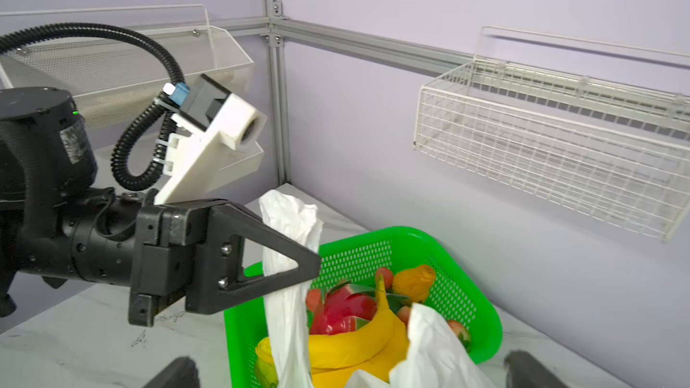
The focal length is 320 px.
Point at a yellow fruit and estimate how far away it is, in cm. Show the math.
Location: (412, 283)
Endpoints: (397, 273), (430, 287)
Size in the image = √((430 − 397)² + (287 − 273)²) = 36 px
Actual size ≈ 6.1 cm
Distance from the camera = focal length × actual size ÷ size in the image = 320 × 6.1 ÷ 36 = 54.2 cm
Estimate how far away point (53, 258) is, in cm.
20.7
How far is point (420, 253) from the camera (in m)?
0.607
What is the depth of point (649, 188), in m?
0.381
